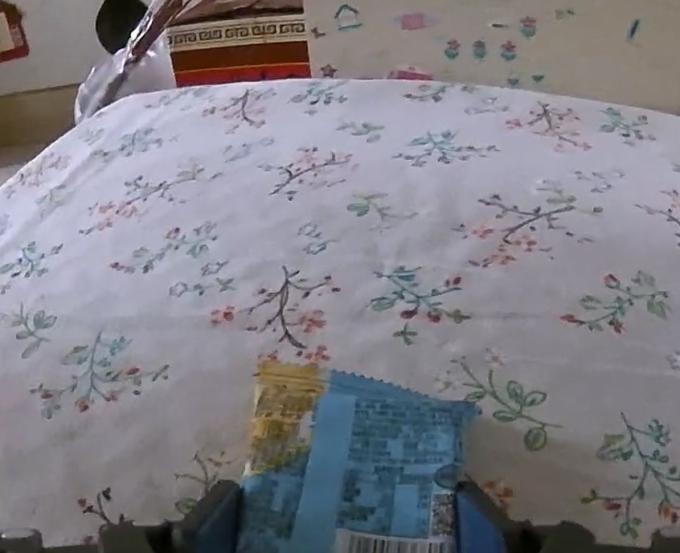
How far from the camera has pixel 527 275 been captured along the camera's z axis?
23.3 centimetres

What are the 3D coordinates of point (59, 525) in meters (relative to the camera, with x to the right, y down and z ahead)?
(-0.087, 0.074, 0.159)

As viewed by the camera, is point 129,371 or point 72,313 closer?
point 129,371

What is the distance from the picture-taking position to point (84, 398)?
0.658 feet

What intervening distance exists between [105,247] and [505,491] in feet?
0.70

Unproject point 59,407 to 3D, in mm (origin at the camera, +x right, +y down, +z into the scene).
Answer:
(-103, 45, 198)

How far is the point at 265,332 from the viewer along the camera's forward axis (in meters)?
0.22

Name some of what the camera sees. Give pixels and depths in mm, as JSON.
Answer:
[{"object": "blue snack packet", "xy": [360, 495], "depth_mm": 131}]

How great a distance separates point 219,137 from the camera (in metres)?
0.36

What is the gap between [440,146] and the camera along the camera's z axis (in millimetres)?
322

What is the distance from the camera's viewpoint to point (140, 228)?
288 mm

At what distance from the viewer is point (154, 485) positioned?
170 mm

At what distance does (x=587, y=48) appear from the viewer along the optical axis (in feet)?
1.13

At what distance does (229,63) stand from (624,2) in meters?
0.42

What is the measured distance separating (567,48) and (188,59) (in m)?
0.42

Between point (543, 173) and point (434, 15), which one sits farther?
point (434, 15)

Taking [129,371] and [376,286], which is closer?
[129,371]

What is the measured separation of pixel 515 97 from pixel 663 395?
0.24 metres
